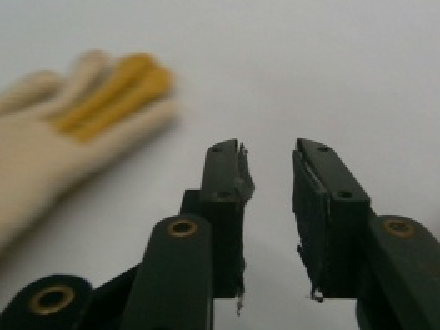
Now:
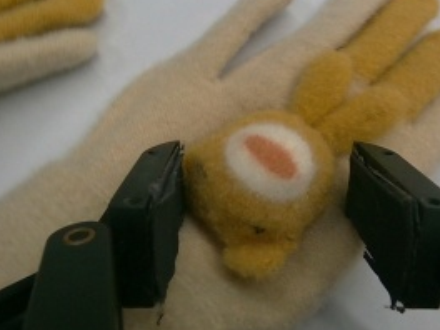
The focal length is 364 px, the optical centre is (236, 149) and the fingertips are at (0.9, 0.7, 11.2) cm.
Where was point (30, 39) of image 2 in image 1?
[140, 112]
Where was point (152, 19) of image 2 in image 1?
[208, 80]
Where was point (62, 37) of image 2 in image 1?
[158, 107]
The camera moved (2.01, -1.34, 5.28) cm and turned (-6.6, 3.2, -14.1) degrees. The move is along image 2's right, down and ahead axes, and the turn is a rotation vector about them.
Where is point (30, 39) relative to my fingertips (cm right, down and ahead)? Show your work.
Same point in image 1: (140, 112)
Lens distortion: small
With the camera's turn undone = (140, 112) rotated by (6.6, -3.2, 14.1) degrees = (133, 42)
Shift in x = 133 - 30 = 103 px
Pixels from centre = 133 - 236 = -103 px
Depth = (focal length * move right - pixels from centre * move ahead) / shift = (364 * 2.01 - (-103) * 5.28) / 103 = (731.64 - (-543.84)) / 103 = 1275.48 / 103 = 12.4 cm
Right of the camera = (x - centre x) * depth / focal length = (30 - 236) * 12.4 / 364 = -7.0 cm
Down from the camera = (y - centre y) * depth / focal length = (39 - 149) * 12.4 / 364 = -3.7 cm
Offset = (right, down, depth) - fingertips = (-7.0, -3.7, 12.4) - (0.9, 0.7, 11.2) = (-7.9, -4.4, 1.2) cm
If I closed now, would that point be between the fingertips? no
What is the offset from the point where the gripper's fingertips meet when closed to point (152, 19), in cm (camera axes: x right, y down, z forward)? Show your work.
Same point in image 1: (208, 80)
Lens distortion: small
With the camera's turn undone = (208, 80) rotated by (6.6, -3.2, 14.1) degrees = (210, 28)
Shift in x = 210 - 152 = 58 px
Pixels from centre = 210 - 236 = -26 px
Depth = (focal length * move right - pixels from centre * move ahead) / shift = (364 * 2.01 - (-26) * 5.28) / 58 = (731.64 - (-137.28)) / 58 = 868.92 / 58 = 15.0 cm
Right of the camera = (x - centre x) * depth / focal length = (152 - 236) * 15.0 / 364 = -3.5 cm
Down from the camera = (y - centre y) * depth / focal length = (19 - 149) * 15.0 / 364 = -5.4 cm
Offset = (right, down, depth) - fingertips = (-3.5, -5.4, 15.0) - (0.9, 0.7, 11.2) = (-4.4, -6.1, 3.8) cm
If I closed now, would that point be between the fingertips? no
